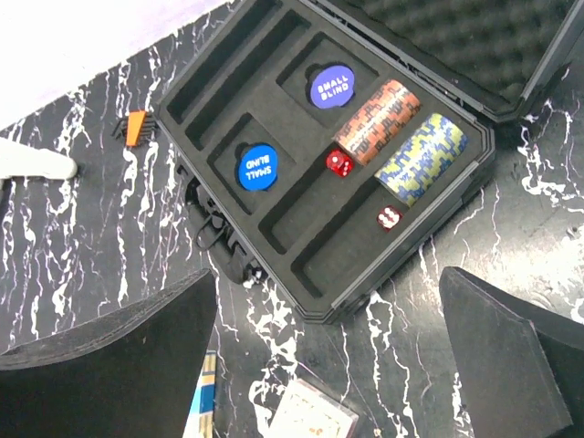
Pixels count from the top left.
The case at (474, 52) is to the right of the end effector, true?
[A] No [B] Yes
[B]
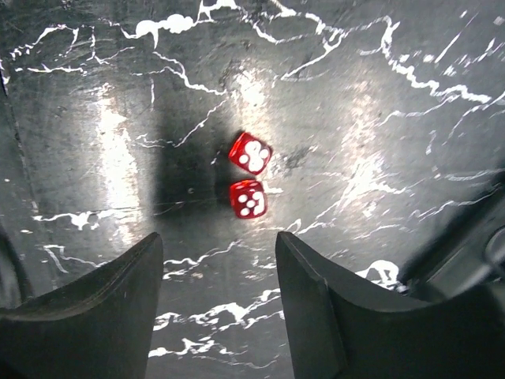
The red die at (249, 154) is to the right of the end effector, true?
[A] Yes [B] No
[A]
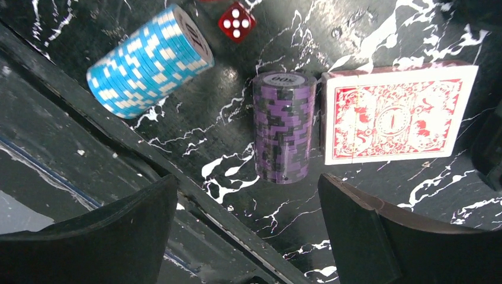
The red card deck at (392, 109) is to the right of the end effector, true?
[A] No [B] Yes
[B]
